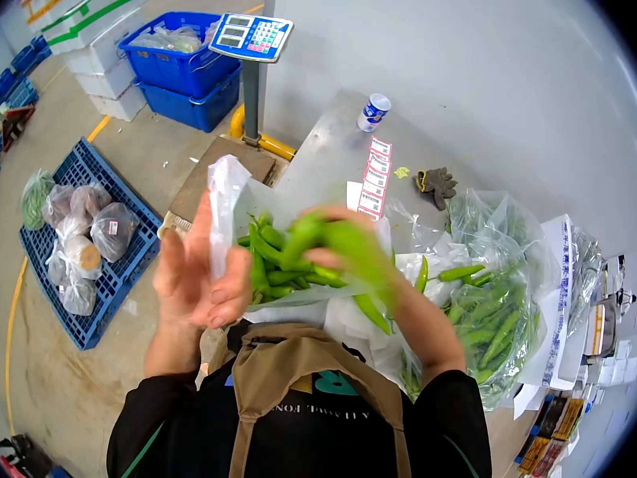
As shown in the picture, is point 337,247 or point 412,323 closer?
point 337,247

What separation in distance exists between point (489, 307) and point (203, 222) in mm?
623

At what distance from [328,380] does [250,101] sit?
0.863 m

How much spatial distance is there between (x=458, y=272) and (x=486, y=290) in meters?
0.129

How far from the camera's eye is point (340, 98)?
0.735m

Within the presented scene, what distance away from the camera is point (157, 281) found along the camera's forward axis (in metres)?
0.153

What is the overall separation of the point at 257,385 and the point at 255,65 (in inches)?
32.41

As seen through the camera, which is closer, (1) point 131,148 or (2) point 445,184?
(2) point 445,184

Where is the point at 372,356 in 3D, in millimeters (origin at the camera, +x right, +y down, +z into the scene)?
(139, 292, 554)

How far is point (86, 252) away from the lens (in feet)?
2.807

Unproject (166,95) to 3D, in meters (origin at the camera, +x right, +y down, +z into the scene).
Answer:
(-0.930, -0.912, 1.127)

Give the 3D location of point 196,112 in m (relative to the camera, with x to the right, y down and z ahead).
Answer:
(-0.729, -0.783, 1.222)

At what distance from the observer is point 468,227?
0.657 metres

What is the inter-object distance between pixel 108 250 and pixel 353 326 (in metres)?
1.225

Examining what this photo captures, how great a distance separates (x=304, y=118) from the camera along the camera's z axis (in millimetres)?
1139

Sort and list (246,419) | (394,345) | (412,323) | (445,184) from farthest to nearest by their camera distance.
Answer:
(445,184) > (394,345) > (412,323) > (246,419)

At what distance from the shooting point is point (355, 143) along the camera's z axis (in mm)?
710

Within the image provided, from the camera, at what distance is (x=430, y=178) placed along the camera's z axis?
698mm

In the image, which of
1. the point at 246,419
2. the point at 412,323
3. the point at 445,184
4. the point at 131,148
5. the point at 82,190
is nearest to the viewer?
the point at 246,419

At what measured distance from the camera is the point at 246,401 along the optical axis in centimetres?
19.0

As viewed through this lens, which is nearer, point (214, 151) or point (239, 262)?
point (239, 262)

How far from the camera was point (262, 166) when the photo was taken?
1001 mm

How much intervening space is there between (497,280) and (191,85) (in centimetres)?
153.4
